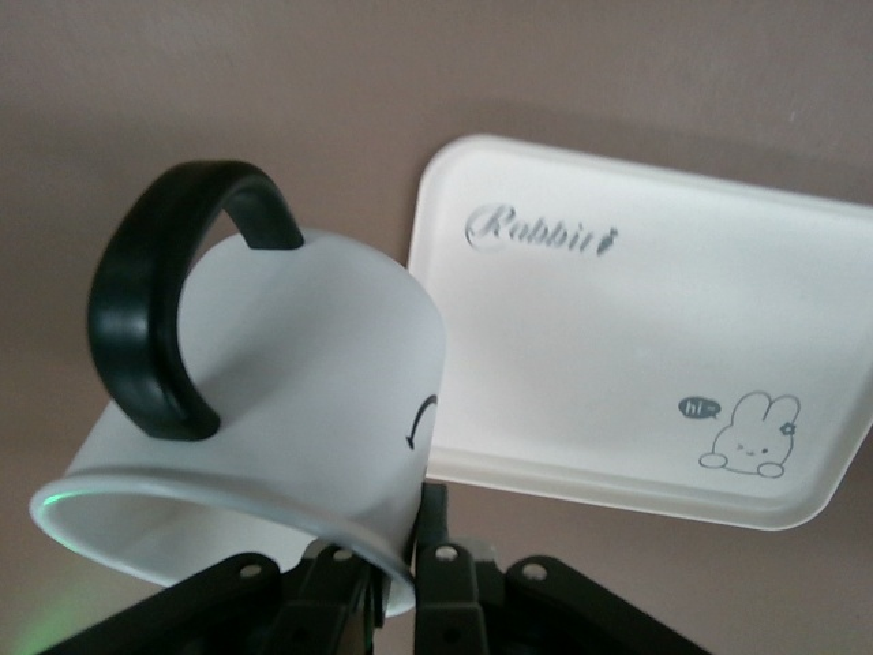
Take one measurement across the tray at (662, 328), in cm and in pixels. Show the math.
True size ≈ 22.4 cm
Edges: (614, 507), (667, 171)
Size in the image = sqrt((667 - 614)^2 + (507 - 171)^2) = 340 px
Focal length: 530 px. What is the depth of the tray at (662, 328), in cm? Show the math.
Distance = focal length * true size / size in the image = 530 * 22.4 / 340 = 34.9 cm
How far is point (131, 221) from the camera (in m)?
0.099
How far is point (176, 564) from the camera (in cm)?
15.3
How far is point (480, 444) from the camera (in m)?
0.360
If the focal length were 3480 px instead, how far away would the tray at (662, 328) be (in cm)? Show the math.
Distance = focal length * true size / size in the image = 3480 * 22.4 / 340 = 229.3 cm
